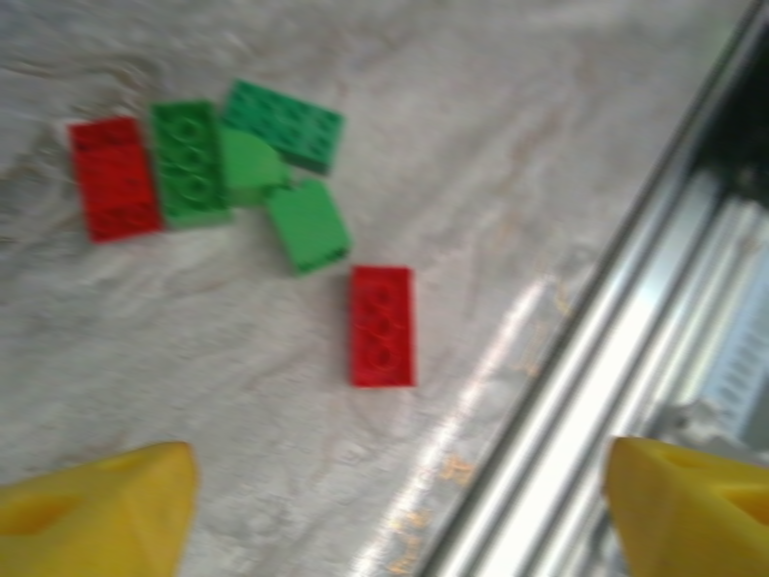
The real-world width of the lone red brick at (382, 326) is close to 3.3 cm.
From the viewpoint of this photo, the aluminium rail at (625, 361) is 29.8 cm away.
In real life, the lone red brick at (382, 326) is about 6.4 cm long.
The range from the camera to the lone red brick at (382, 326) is 25.1 cm.
